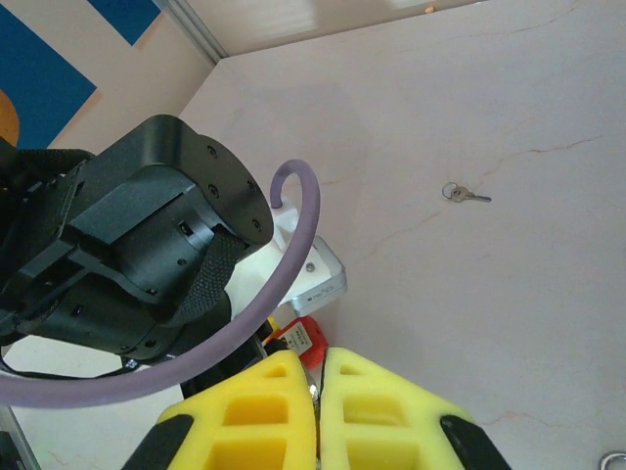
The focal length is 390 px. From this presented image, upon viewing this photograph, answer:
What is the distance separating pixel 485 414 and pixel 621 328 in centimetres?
9.7

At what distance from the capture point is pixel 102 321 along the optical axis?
180mm

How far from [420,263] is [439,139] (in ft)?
0.457

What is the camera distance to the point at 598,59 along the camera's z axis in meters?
0.337

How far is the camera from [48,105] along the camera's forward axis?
25.22 inches

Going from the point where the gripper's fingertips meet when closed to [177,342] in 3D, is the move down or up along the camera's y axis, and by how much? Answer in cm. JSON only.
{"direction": "down", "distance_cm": 2.6}

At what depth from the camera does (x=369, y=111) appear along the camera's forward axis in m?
0.464

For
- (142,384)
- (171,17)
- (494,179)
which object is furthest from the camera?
(171,17)

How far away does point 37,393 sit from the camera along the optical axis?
95 mm

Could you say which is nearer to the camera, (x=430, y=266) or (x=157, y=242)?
(x=157, y=242)

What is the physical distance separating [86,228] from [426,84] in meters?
0.399

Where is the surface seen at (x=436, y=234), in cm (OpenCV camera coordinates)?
(10.7, 0.0, 32.8)

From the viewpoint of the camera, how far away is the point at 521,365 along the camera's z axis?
24.6 centimetres

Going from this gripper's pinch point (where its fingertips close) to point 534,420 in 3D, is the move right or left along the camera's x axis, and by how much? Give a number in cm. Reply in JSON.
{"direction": "right", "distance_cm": 13.2}

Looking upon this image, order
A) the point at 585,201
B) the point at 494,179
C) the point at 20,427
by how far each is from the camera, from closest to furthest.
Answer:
the point at 585,201, the point at 494,179, the point at 20,427

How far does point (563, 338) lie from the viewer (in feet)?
0.794

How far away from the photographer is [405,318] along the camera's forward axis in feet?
0.994

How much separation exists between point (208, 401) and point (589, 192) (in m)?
0.315

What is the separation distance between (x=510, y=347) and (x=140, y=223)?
239 mm

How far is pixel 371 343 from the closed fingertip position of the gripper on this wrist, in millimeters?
224

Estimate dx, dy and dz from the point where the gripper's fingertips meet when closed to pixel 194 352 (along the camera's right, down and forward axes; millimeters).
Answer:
(-34, -1, 13)

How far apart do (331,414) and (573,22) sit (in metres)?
0.466

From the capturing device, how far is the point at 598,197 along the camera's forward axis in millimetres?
276

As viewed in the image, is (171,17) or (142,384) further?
(171,17)

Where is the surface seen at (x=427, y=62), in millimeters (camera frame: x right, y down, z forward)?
(140, -206, 456)

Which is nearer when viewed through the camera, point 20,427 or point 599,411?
point 599,411

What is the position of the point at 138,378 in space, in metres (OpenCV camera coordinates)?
(-0.046, 0.038, 0.101)
